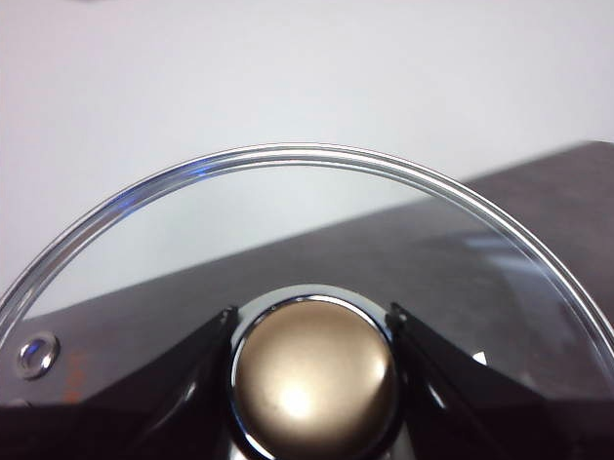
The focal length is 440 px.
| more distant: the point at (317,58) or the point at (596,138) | The point at (596,138) |
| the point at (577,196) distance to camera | 88.1 cm |
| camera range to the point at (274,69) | 73.0 cm |
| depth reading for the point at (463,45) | 80.6 cm |
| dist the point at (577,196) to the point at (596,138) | 25.3 cm |
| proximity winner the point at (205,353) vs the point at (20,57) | The point at (205,353) |
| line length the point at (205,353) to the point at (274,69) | 69.4 cm |
